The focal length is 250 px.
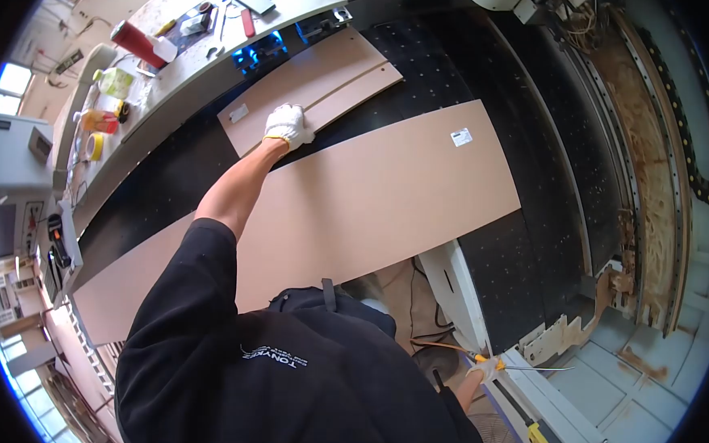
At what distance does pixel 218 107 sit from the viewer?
0.63m

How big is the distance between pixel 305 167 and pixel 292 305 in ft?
1.18

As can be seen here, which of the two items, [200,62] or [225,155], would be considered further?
[225,155]

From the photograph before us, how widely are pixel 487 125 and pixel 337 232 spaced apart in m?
0.53

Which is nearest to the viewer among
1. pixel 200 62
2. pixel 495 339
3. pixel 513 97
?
pixel 200 62

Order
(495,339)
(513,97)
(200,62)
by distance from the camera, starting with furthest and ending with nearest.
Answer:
(495,339) > (513,97) > (200,62)

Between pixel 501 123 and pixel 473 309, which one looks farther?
pixel 473 309

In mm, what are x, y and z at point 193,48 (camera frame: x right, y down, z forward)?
(-455, -486, 461)

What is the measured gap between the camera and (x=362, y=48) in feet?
1.99

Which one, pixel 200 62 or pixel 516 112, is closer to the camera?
pixel 200 62

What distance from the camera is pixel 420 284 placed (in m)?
1.48

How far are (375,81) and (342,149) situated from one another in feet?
0.71

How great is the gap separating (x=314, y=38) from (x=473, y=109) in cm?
54.2

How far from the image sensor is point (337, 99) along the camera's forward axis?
61.1cm

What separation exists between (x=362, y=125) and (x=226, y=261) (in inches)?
20.59

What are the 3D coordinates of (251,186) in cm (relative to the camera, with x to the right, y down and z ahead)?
(-17.5, -5.9, 39.3)

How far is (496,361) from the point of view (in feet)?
2.06

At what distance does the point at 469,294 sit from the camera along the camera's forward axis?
0.69 metres

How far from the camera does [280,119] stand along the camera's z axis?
0.54 metres

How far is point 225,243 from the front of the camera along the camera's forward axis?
27.5cm

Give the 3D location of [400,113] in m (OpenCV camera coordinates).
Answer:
(0.129, -0.302, 0.644)

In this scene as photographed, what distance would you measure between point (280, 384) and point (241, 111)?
69.6 cm

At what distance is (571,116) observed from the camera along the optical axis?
60.9 centimetres
